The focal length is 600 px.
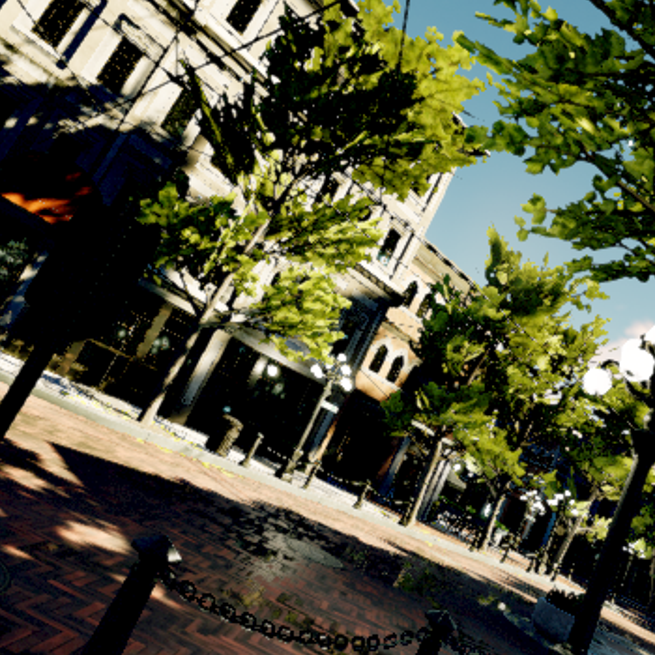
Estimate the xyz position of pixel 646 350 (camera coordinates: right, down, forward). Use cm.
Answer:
(240, 17, 417)

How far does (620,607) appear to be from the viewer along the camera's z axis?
29.5m

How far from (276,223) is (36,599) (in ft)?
43.6

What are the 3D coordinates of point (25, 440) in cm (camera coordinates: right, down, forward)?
(-381, 147, 838)

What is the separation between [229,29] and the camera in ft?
59.0

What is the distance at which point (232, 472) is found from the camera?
14.3 metres

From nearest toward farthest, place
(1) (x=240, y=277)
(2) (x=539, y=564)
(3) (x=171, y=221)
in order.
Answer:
(3) (x=171, y=221), (1) (x=240, y=277), (2) (x=539, y=564)

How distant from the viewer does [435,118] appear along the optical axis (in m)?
14.3

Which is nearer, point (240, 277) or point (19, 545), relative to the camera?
point (19, 545)

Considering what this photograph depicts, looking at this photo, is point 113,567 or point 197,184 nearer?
point 113,567

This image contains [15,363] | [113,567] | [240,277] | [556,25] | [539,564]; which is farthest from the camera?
[539,564]

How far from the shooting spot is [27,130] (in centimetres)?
1559

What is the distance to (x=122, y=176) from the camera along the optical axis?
17013 millimetres

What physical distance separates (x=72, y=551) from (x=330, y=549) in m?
5.72

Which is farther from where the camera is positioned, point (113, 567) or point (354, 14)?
point (354, 14)

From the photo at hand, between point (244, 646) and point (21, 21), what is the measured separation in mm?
15821

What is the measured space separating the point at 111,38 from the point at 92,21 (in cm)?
52

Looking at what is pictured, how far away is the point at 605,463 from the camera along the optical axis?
79.9 ft

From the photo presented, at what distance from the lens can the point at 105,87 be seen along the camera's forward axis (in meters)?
16.5

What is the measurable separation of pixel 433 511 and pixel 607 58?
74.4ft

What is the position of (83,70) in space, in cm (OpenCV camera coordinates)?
(-599, -650, 1622)

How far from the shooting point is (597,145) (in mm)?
5889

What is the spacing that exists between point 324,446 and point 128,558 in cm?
1656
